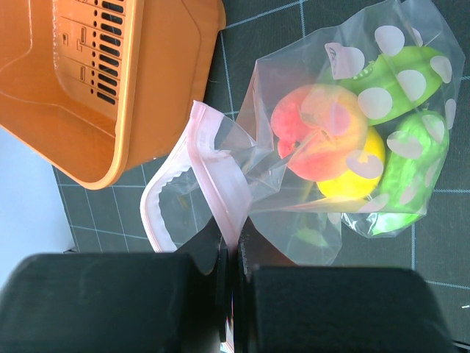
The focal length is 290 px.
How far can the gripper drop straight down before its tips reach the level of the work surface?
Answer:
9.0 in
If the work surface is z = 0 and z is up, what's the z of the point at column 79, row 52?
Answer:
0.8 in
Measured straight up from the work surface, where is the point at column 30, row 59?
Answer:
2.6 in
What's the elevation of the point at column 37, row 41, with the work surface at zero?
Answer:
1.9 in
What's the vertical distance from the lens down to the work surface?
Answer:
13.6 in
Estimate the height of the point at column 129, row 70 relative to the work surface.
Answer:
6.5 in
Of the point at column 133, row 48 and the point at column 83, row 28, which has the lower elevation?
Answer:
The point at column 83, row 28
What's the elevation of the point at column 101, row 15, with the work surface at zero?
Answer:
0.7 in
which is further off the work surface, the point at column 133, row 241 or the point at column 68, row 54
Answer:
The point at column 68, row 54
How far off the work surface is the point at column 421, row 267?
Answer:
0.0 in
